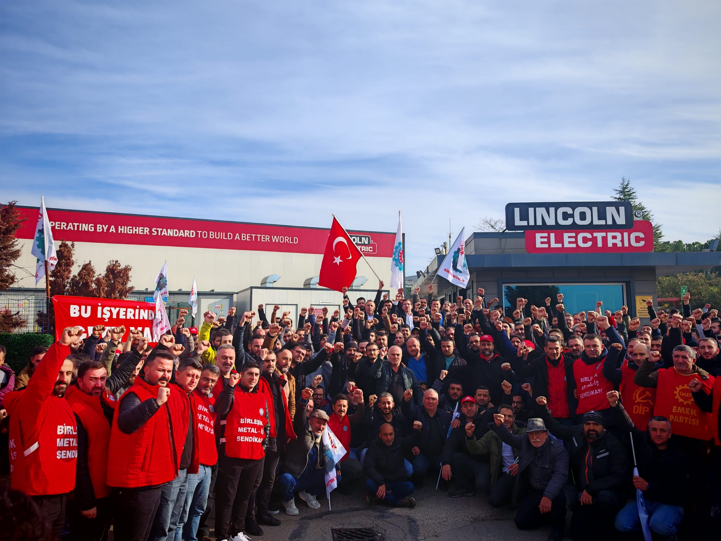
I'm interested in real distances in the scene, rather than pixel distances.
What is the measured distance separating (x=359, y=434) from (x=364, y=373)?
0.87m

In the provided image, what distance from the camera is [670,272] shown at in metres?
17.7

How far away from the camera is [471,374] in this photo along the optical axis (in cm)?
863

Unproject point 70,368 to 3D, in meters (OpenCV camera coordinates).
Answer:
(-2.30, 0.77, 4.51)

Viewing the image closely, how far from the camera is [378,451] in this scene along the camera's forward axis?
7.38 meters

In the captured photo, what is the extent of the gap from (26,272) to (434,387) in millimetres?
21727

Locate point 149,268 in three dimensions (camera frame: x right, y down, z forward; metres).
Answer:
(-10.19, -0.11, 27.45)

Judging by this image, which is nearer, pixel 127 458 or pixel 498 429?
pixel 127 458

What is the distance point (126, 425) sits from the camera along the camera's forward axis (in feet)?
14.0

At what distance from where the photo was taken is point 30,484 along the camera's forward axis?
4125mm

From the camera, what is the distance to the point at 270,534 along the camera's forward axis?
6109 millimetres

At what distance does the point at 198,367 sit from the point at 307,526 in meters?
2.60

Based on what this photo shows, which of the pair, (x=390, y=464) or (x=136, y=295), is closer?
(x=390, y=464)

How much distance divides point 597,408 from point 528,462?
1153 mm

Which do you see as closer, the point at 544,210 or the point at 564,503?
the point at 564,503

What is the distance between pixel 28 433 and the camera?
418 centimetres

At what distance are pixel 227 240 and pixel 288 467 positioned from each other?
77.5 feet

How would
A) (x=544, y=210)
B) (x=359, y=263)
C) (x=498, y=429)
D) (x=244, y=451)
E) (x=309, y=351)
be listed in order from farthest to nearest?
1. (x=359, y=263)
2. (x=544, y=210)
3. (x=309, y=351)
4. (x=498, y=429)
5. (x=244, y=451)

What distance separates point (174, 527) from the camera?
4910 mm

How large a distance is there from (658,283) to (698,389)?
48.0 m

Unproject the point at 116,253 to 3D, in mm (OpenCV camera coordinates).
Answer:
(-11623, -830, 27125)

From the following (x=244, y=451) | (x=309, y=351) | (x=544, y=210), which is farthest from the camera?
(x=544, y=210)

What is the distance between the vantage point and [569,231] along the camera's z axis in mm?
16797
